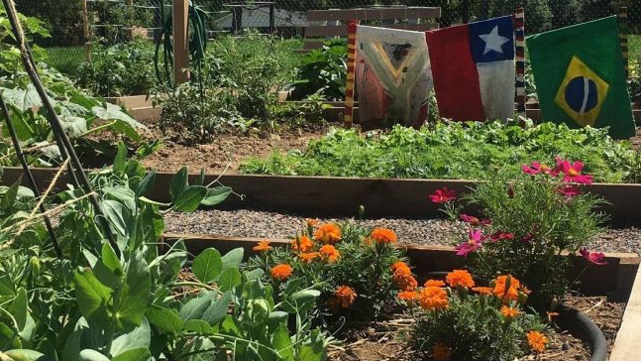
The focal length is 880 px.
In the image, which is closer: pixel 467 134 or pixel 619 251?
pixel 619 251

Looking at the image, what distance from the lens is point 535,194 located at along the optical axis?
10.9 feet

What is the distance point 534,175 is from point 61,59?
16829 mm

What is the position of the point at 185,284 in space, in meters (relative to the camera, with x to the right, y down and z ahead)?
(-0.24, 0.18, 1.56)

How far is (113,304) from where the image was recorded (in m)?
1.15

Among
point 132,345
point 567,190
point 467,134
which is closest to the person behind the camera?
point 132,345

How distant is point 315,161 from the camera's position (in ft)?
20.4

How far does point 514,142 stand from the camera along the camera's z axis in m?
6.86

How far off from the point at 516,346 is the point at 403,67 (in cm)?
624

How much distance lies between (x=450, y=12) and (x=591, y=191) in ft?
53.0

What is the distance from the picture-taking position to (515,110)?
28.0 feet

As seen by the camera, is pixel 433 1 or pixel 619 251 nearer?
pixel 619 251

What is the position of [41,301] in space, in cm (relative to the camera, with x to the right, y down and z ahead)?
(-46, 20, 145)

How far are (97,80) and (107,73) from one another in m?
0.15

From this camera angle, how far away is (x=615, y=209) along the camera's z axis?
5.01 meters

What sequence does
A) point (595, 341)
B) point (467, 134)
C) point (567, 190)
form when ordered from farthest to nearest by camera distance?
point (467, 134) > point (567, 190) > point (595, 341)

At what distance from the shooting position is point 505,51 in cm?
833

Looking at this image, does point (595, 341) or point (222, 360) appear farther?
point (595, 341)

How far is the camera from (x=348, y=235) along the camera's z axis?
11.3 ft

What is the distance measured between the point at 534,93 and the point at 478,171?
5.17 m

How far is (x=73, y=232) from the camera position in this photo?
171 cm

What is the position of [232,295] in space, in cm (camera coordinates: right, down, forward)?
(-15, 19, 146)

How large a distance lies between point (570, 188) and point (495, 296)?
825mm
